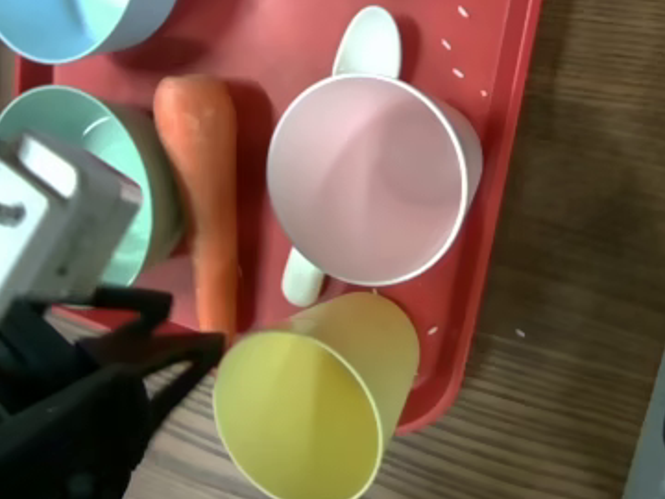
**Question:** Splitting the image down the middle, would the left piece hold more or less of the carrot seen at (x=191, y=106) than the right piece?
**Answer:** More.

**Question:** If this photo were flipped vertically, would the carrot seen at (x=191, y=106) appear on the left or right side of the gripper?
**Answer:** Left.

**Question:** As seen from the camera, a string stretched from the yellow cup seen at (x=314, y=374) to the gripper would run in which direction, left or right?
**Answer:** Right.

